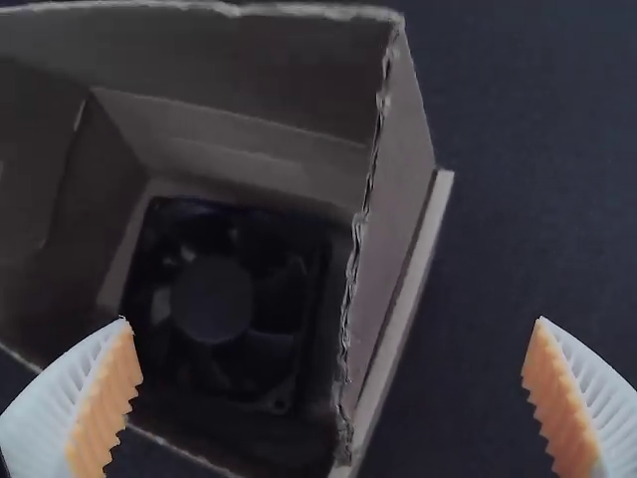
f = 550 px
**Question:** Estimate how far from the lens the fan seen at (234, 304) is.
**Answer:** 0.254 m.

**Question:** Camera distance of the spot at (67, 149)?
**Answer:** 0.233 m.

**Question:** From where this photo was taken, how far away is the spot at (620, 40)?
**Answer:** 0.332 m.

**Question:** What's the depth of the spot at (152, 174) in this frame?
**Answer:** 0.308 m.

